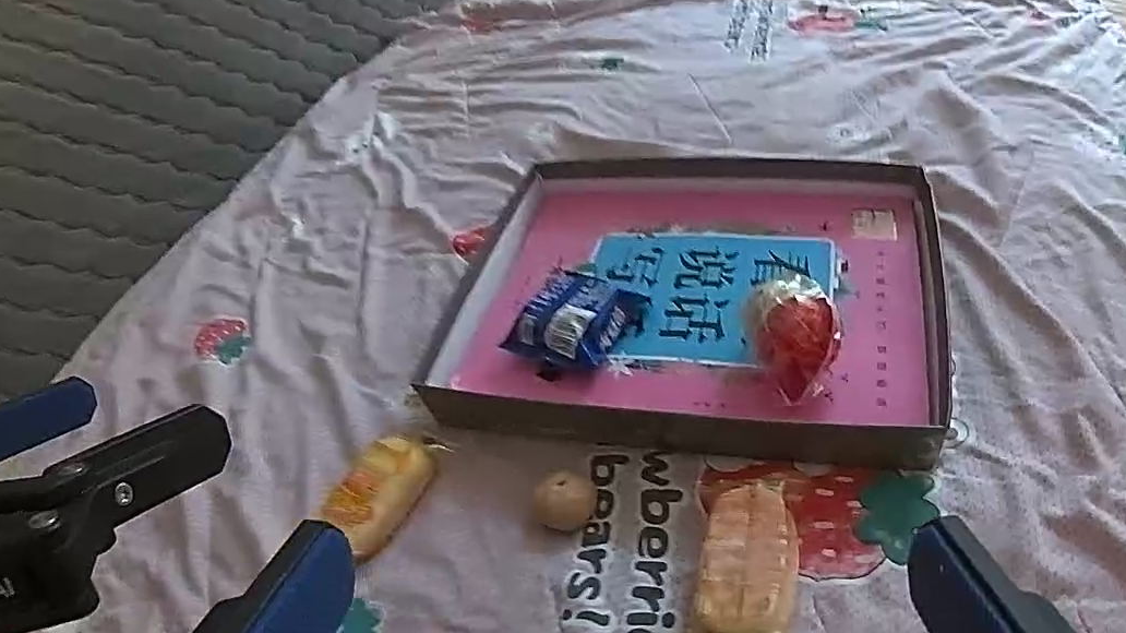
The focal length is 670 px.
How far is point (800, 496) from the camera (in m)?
0.33
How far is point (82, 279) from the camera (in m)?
0.55
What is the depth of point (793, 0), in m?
0.75
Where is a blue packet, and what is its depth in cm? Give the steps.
Location: (572, 323)
Endpoints: (526, 304), (620, 339)
Apparent size = √((620 − 526)² + (339 − 304)²) = 100 px
Actual size ≈ 6.3 cm
Depth = focal length × actual size ÷ apparent size = 670 × 6.3 ÷ 100 = 42.2 cm
